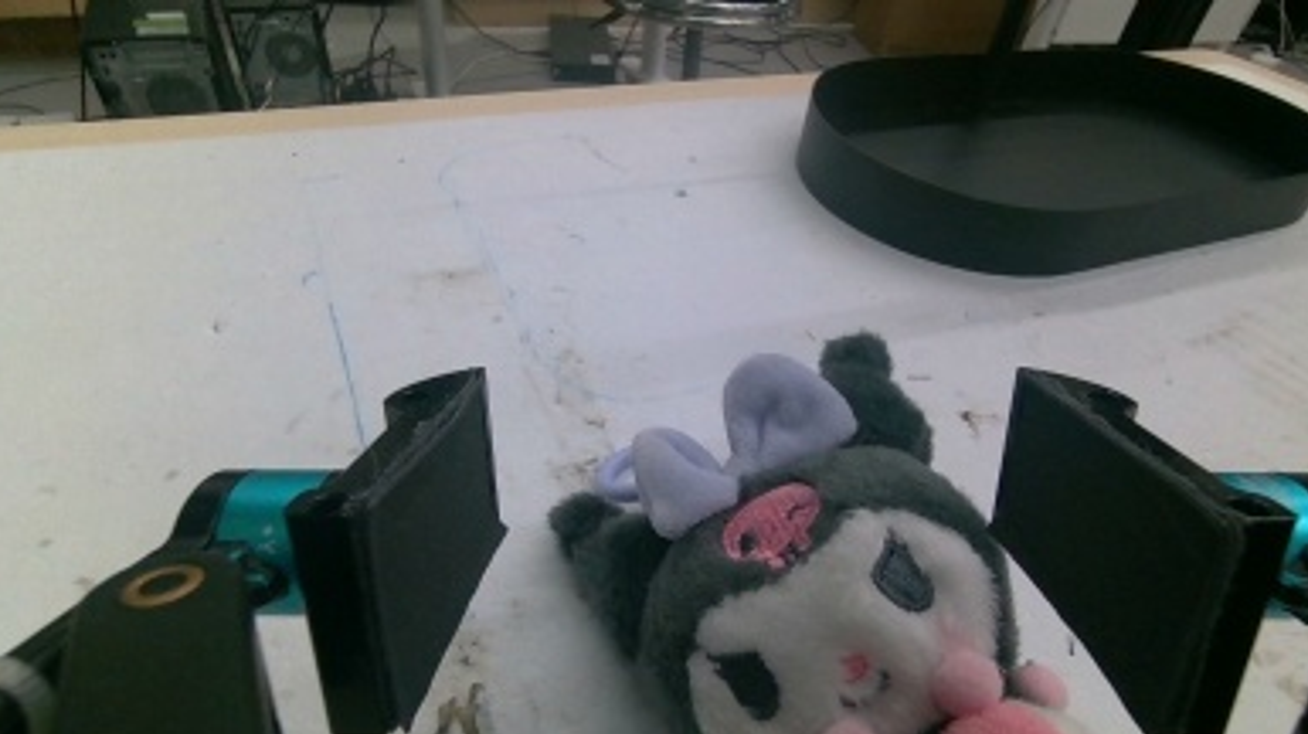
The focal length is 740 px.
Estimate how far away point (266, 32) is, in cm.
131.0
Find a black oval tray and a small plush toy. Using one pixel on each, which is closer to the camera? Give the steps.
Black oval tray: at (1034, 161), depth ≈ 38.1 cm
Small plush toy: at (796, 582), depth ≈ 12.2 cm
Compare the depths: 12.2 < 38.1
Closer: small plush toy
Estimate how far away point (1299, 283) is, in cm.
31.7
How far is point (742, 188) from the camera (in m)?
0.33
